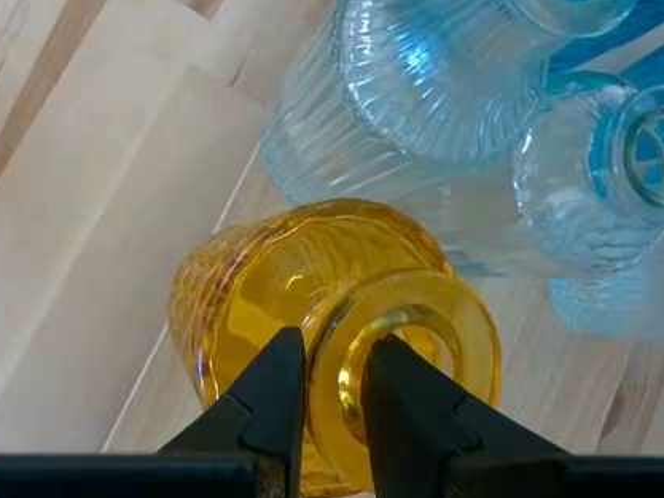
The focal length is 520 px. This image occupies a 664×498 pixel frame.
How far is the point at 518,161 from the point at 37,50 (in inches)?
7.86

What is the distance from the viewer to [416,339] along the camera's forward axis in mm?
103

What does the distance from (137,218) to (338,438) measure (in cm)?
16.3

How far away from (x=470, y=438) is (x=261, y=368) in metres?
0.034

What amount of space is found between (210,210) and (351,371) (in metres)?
0.155

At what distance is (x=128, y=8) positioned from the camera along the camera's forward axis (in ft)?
0.742

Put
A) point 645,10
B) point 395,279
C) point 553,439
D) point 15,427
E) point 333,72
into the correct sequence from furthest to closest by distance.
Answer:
point 553,439 → point 15,427 → point 645,10 → point 333,72 → point 395,279

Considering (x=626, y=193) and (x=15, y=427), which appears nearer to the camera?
(x=626, y=193)

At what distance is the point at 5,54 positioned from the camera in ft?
0.686

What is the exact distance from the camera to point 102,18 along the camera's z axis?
0.223m

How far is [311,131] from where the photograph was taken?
0.498ft

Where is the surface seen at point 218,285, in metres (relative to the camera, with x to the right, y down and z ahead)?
(-0.025, 0.008, 0.114)

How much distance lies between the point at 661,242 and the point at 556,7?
0.422ft

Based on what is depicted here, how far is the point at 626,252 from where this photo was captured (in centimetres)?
15.1

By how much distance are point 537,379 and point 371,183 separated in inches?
5.29

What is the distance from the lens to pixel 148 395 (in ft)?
0.727

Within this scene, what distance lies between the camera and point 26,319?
20.7cm

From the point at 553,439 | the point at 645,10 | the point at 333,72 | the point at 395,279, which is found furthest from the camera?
the point at 553,439

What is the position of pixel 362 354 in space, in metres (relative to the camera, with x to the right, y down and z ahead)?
(0.005, 0.020, 0.096)

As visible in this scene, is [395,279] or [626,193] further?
[626,193]

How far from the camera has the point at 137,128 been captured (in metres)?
0.225

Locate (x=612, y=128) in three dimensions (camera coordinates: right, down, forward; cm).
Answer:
(6.8, -2.9, 13.2)
